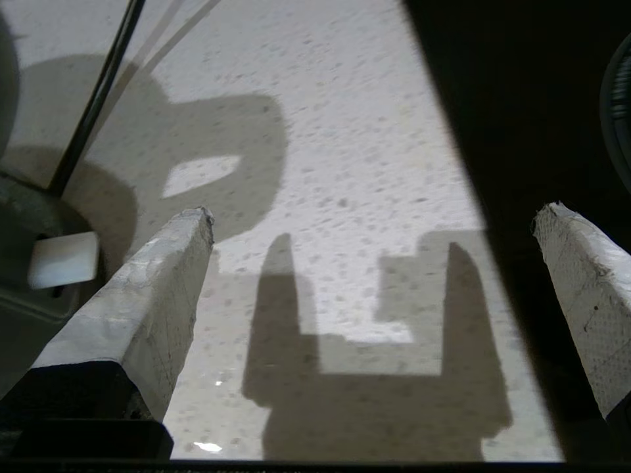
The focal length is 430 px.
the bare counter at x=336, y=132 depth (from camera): 21.5 cm
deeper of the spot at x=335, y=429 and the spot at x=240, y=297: The spot at x=240, y=297
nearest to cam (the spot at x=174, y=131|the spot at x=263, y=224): The spot at x=263, y=224
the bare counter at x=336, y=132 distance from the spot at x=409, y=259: 7.7 cm
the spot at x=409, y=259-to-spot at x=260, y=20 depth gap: 8.3 cm
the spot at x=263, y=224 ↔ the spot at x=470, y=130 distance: 10.7 cm
